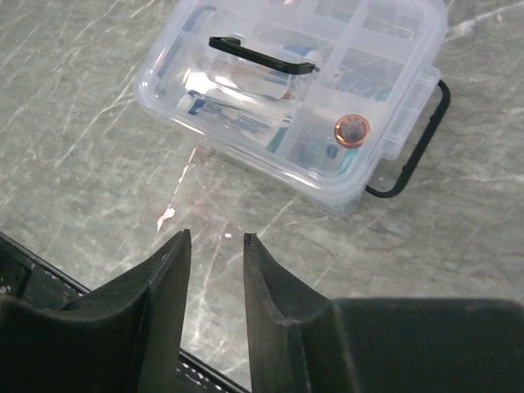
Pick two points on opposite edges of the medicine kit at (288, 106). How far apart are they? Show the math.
True span ≈ 30.0 cm
Edges: (142, 106), (447, 106)
Apparent span = 447 - 142 = 305 px
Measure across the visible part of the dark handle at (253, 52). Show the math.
True span ≈ 8.0 cm
Edges: (209, 38), (311, 72)
Apparent span = √((311 - 209)² + (72 - 38)²) = 108 px
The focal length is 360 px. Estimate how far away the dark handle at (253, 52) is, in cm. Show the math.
Distance from the camera = focal length × true span / apparent span = 360 × 8.0 / 108 = 26.7 cm
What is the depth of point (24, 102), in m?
0.56
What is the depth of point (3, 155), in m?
0.54
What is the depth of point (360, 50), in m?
0.26
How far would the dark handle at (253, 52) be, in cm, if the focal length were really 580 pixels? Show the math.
Distance from the camera = focal length × true span / apparent span = 580 × 8.0 / 108 = 43.0 cm
